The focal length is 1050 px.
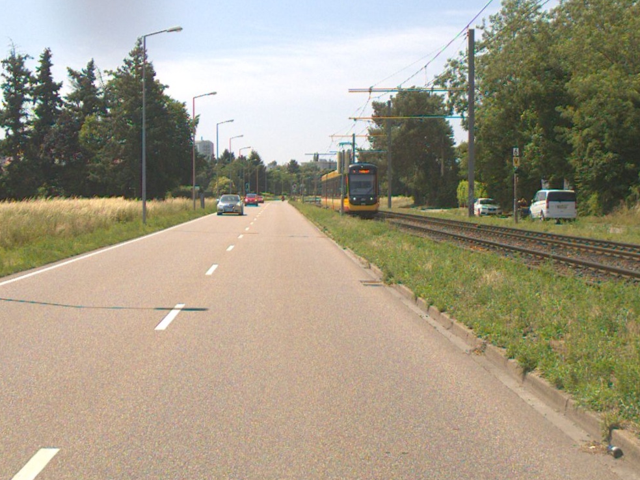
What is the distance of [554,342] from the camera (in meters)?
8.86

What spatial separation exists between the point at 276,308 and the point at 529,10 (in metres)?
68.5

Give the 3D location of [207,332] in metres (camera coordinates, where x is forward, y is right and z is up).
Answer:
(12.08, -1.30, -1.01)

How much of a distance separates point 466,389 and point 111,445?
10.7ft

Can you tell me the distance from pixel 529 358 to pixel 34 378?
4.22 metres

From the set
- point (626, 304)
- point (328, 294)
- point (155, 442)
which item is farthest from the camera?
point (328, 294)

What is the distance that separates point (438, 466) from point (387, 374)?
3118 millimetres

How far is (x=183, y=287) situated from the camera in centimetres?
1799

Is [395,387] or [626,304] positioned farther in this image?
[626,304]

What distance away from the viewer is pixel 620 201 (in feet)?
191

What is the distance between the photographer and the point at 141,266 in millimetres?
22927

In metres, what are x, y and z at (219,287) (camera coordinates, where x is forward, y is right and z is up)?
(18.16, -1.74, -0.78)

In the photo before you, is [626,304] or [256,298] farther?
[256,298]

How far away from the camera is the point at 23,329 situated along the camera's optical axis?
481 inches

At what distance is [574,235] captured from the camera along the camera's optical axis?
3576 cm

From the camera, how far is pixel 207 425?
23.4ft

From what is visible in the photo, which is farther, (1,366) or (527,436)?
(1,366)

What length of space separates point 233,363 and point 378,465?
3843mm

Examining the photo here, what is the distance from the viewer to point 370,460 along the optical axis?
6.30 m

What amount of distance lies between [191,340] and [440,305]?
4.08m

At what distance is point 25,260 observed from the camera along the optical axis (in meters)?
23.0

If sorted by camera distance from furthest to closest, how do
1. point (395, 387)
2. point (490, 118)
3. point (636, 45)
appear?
point (490, 118)
point (636, 45)
point (395, 387)

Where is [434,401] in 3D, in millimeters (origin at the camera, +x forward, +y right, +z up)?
(8165, 880, -1186)
